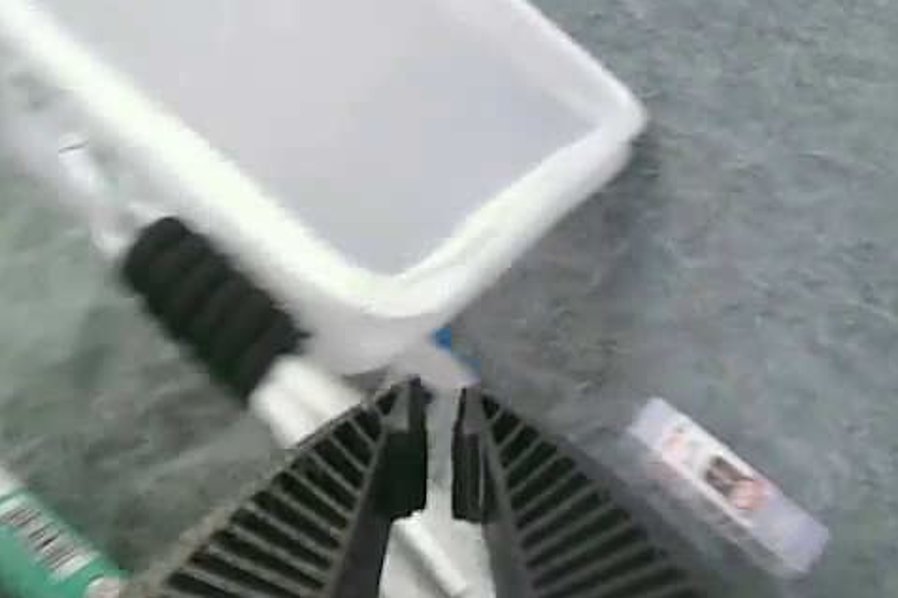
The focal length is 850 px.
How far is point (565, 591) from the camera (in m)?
0.089
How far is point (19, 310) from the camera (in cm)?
26.2
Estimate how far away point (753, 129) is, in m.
0.382
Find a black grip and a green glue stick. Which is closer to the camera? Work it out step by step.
Black grip: at (217, 312), depth ≈ 17.7 cm
Green glue stick: at (21, 549), depth ≈ 21.9 cm
Depths: 17.7 < 21.9
Closer to the camera: black grip
